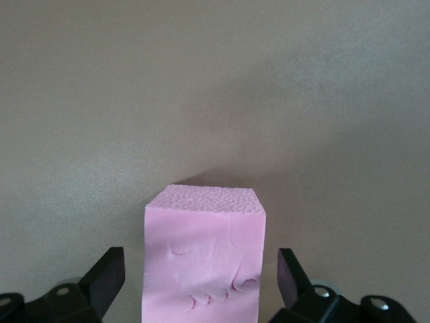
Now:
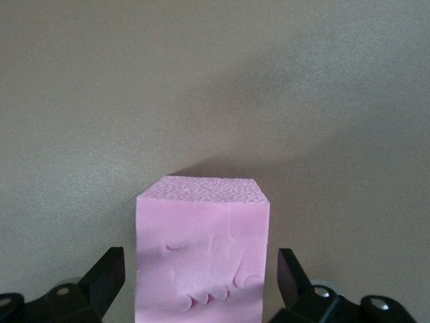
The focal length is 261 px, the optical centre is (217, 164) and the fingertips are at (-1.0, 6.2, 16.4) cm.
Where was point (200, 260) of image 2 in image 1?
[202, 264]
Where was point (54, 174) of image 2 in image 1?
[65, 181]
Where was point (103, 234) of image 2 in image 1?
[110, 238]
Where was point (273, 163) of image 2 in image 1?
[271, 174]
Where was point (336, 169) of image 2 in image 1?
[330, 180]
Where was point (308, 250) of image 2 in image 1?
[302, 256]
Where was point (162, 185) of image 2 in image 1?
[168, 194]
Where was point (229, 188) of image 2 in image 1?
[229, 197]
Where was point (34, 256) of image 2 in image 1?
[45, 257]
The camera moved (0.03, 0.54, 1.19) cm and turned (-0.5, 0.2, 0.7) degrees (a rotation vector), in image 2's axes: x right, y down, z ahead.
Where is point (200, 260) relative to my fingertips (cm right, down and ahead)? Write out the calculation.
In image 1: (202, 264)
Lens distortion: small
Corrected for the turn = (202, 264) rotated by (0.5, -0.2, -0.7) degrees = (202, 262)
Parallax in x = 202 - 200 = 2 px, too small to triangulate
Depth by eye ≈ 11.8 cm
Right of the camera = (x - centre x) · depth / focal length = (200 - 217) · 11.8 / 261 = -0.8 cm
Down from the camera = (y - centre y) · depth / focal length = (260 - 164) · 11.8 / 261 = 4.3 cm
Offset = (right, down, depth) - fingertips = (-0.8, 4.3, 11.8) - (-1.0, 6.2, 16.4) = (0.2, -1.9, -4.6) cm
Between the fingers? no
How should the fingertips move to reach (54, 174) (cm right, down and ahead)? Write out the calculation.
In image 1: (65, 181)
Lens distortion: small, but the shift is too small to rely on once the turn is undone
Depth by eye ≈ 17.5 cm
Right of the camera = (x - centre x) · depth / focal length = (54 - 217) · 17.5 / 261 = -10.9 cm
Down from the camera = (y - centre y) · depth / focal length = (174 - 164) · 17.5 / 261 = 0.7 cm
Offset = (right, down, depth) - fingertips = (-10.9, 0.7, 17.5) - (-1.0, 6.2, 16.4) = (-9.9, -5.5, 1.1) cm
Between the fingers? no
